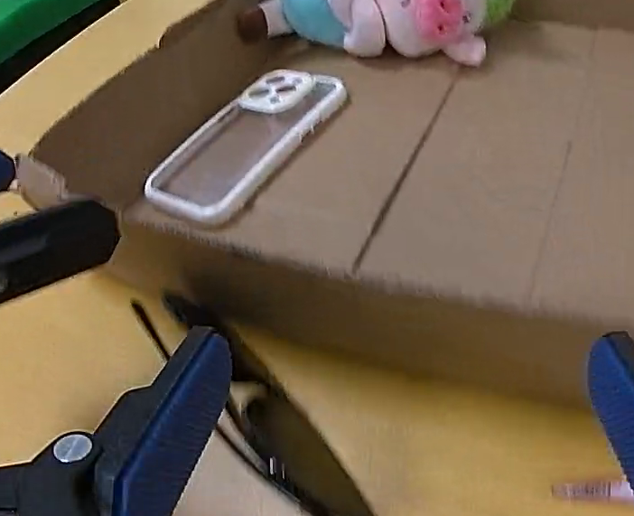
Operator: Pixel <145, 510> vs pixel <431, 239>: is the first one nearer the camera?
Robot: yep
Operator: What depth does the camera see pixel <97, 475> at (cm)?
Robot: 7.8cm
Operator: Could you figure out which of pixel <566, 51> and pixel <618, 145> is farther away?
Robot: pixel <566, 51>
